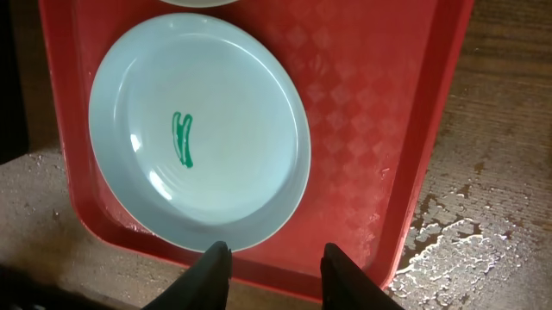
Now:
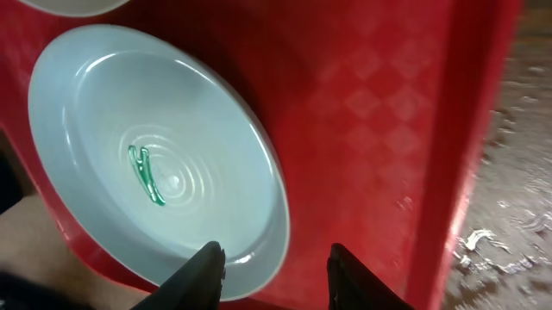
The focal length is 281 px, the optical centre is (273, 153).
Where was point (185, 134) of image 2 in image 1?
[230, 107]
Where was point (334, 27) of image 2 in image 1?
[355, 47]
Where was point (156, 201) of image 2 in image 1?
[185, 162]
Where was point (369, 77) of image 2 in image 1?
[373, 81]
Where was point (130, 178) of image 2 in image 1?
[165, 142]
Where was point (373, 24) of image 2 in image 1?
[379, 49]
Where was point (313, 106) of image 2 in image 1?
[333, 96]
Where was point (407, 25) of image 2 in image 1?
[399, 53]
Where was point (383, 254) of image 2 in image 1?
[364, 213]
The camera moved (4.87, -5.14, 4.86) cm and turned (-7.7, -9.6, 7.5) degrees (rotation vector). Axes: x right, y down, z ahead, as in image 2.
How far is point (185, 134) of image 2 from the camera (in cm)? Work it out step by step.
In image 1: (230, 107)
Lens distortion: small
Without the rotation = (230, 107) rotated by (7.7, 9.6, -7.5) degrees = (269, 71)
Parallax in x = 269 − 185 = 84 px
Pixels from centre = 269 − 273 = -4 px
Depth = (focal length × move right − pixels from centre × move ahead) / parallax = (281 × 4.87 − (-4) × 4.86) / 84 = (1368.47 − (-19.44)) / 84 = 1387.91 / 84 = 16.5 cm
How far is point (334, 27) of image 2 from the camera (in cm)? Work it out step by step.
In image 1: (355, 47)
Lens distortion: small
Without the rotation = (355, 47) rotated by (7.7, 9.6, -7.5) degrees = (397, -22)
Parallax in x = 397 − 334 = 63 px
Pixels from centre = 397 − 273 = 124 px
Depth = (focal length × move right − pixels from centre × move ahead) / parallax = (281 × 4.87 − 124 × 4.86) / 63 = (1368.47 − 602.64) / 63 = 765.83 / 63 = 12.2 cm
